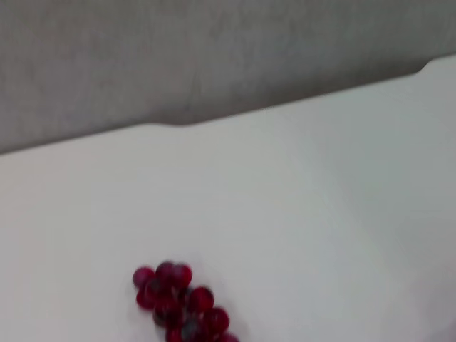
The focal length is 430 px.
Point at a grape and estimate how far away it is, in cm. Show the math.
Location: (179, 298)
Edges: (159, 327), (209, 288)
Span in the image = √((209 − 159)² + (327 − 288)²) = 63 px
Physical span ≈ 4.2 cm
Depth = focal length × physical span ÷ span in the image = 430 × 4.2 ÷ 63 = 28.7 cm
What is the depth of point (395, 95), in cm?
51.6
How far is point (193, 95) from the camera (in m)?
0.49
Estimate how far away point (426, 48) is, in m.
0.55
